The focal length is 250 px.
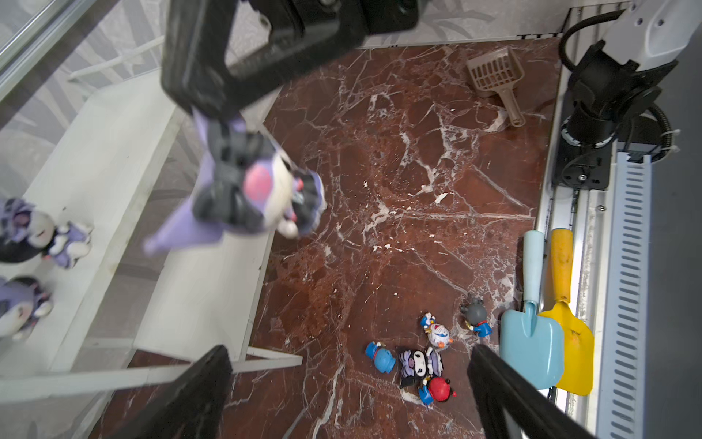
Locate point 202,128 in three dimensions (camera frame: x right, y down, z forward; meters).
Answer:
(-0.046, -0.026, 0.077)

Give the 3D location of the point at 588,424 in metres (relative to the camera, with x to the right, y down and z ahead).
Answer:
(0.288, 0.233, 0.297)

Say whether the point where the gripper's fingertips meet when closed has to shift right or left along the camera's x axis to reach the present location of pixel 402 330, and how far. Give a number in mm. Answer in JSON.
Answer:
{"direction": "right", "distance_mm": 87}

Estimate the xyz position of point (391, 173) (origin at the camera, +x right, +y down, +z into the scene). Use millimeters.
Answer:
(89, -89, 528)

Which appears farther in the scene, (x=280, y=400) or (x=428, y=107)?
(x=428, y=107)

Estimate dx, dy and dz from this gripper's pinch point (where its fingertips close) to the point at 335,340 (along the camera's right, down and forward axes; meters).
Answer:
(-0.025, 0.150, 0.341)

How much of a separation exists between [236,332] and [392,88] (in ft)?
1.960

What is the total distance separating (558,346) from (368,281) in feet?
0.906

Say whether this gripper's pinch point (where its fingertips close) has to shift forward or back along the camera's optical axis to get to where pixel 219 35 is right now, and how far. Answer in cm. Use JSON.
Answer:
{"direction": "back", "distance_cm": 2.2}

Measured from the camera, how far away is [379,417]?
0.371 meters

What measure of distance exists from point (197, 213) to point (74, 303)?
186mm

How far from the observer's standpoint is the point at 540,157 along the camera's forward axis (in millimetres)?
439

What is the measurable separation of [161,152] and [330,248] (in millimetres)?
333

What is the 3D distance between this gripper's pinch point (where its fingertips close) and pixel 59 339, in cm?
20.6

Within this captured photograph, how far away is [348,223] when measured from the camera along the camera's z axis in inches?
20.33

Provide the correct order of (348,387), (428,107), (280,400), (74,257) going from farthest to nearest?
(428,107), (280,400), (348,387), (74,257)

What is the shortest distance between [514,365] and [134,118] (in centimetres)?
53.3

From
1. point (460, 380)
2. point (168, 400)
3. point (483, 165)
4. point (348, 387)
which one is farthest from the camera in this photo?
point (483, 165)

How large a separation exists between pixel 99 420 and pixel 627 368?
95.1 cm

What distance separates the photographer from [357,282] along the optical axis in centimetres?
46.2

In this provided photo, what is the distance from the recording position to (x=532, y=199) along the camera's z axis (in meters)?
0.417

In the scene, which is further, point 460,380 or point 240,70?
point 460,380

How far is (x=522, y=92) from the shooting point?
1.639 ft

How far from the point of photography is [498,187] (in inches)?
17.47

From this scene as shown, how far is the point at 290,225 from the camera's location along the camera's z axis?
4.19 inches

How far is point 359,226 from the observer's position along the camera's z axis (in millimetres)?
504
